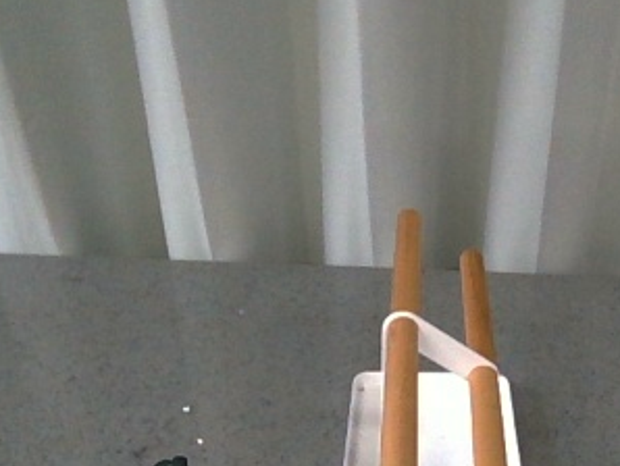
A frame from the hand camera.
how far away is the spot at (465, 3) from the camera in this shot about 25.4in
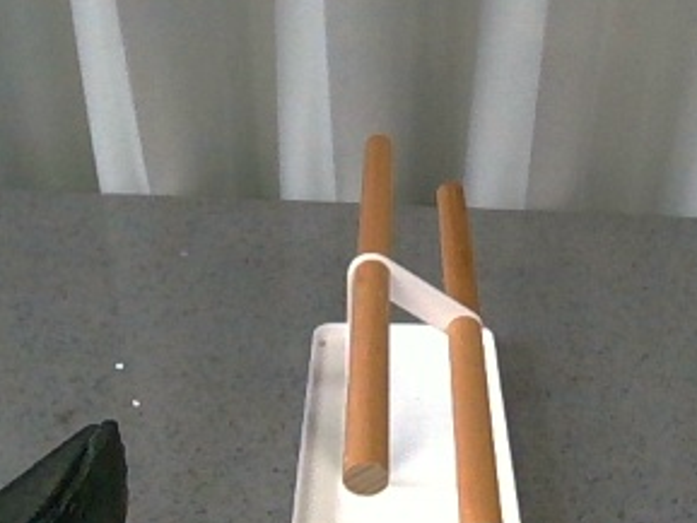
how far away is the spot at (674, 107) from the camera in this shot about 28.0in
